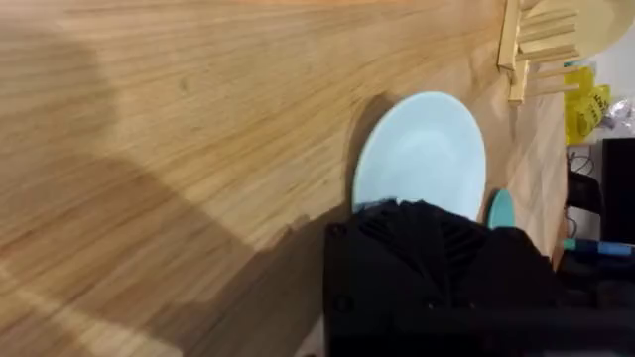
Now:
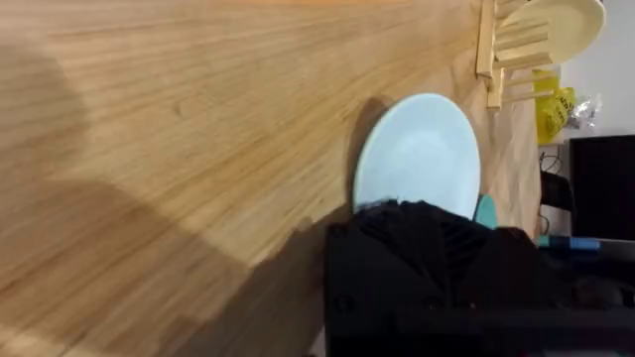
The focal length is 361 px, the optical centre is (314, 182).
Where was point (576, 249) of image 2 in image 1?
[605, 254]
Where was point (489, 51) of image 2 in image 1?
[513, 42]
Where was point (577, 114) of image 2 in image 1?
[613, 113]
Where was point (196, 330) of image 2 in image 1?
[197, 293]
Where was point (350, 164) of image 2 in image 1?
[356, 147]
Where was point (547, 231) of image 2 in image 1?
[574, 234]
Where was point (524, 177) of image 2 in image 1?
[548, 175]
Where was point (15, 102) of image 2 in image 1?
[35, 70]
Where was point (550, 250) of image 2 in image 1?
[575, 254]
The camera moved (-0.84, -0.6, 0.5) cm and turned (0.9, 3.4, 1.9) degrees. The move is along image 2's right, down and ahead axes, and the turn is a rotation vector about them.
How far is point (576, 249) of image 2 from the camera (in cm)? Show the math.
Match in image 1: (605, 254)
Lens distortion: small
With the camera's turn undone = (605, 254) rotated by (-0.9, -3.4, -1.9) degrees = (574, 248)
Disparity in x = 574 − 576 = -2 px, too small to triangulate
Depth ≈ 232.5 cm
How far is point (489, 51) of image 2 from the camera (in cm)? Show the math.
Match in image 1: (513, 42)
Lens distortion: small
With the camera's turn undone = (513, 42) rotated by (-0.9, -3.4, -1.9) degrees = (480, 47)
Disparity in x = 480 − 489 = -9 px, too small to triangulate
Depth ≈ 42.1 cm
